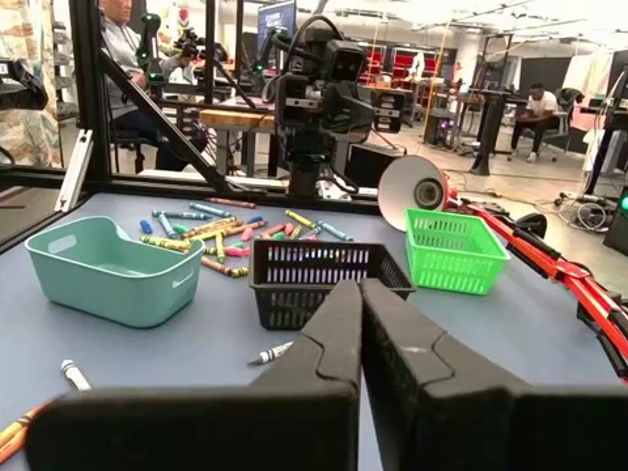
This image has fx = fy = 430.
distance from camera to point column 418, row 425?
61 mm
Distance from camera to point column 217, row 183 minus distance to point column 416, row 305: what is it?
305 mm
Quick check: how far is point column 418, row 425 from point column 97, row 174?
817 mm
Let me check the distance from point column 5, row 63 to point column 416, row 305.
1032 mm
